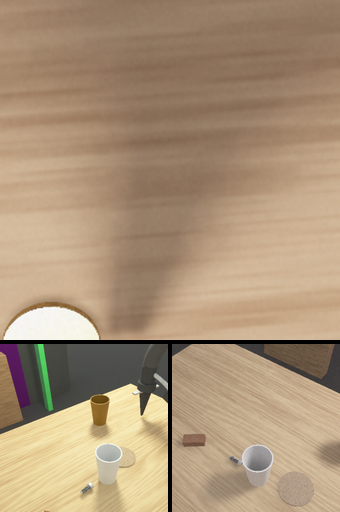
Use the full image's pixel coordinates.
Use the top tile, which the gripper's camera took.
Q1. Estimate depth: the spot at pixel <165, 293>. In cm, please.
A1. Approximately 14.5 centimetres.

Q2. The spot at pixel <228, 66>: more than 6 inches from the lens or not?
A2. No.

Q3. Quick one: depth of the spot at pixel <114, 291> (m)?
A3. Around 0.143 metres.

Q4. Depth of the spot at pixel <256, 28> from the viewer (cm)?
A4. It's roughly 12.4 centimetres from the lens.

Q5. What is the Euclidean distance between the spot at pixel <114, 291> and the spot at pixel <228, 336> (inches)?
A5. 1.2 inches or so.

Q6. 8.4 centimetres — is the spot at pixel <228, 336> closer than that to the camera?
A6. No.

